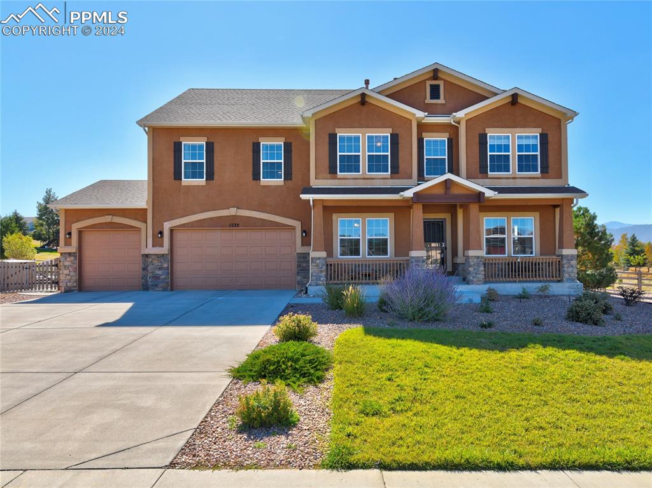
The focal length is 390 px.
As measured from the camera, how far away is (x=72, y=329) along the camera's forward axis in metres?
8.73

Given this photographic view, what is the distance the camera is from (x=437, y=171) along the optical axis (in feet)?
50.9

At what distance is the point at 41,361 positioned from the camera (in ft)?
21.2

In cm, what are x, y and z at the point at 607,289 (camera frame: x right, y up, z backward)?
(1412, -230, -1938)

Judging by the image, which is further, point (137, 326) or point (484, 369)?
point (137, 326)

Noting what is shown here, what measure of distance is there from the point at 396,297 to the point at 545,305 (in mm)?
5198

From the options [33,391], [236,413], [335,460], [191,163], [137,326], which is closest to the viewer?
[335,460]

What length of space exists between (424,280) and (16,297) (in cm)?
1486

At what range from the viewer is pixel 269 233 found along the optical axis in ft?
52.3

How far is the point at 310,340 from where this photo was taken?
24.5 feet

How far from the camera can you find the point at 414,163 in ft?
49.1

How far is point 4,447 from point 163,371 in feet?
7.17

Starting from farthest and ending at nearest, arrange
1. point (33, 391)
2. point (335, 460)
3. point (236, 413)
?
point (33, 391)
point (236, 413)
point (335, 460)

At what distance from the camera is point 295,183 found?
1591 cm

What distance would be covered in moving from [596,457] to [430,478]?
1.65m

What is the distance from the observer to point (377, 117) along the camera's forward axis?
14.9 meters

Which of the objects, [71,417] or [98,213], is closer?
[71,417]

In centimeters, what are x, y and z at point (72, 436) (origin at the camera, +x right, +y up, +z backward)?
(-266, -202, -405)

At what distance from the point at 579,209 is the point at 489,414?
17.5m

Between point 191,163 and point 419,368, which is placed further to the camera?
point 191,163

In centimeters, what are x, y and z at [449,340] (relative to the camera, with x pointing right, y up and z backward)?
(232, -180, -722)

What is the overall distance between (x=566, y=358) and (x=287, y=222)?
11.3m

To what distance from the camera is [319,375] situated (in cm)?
558
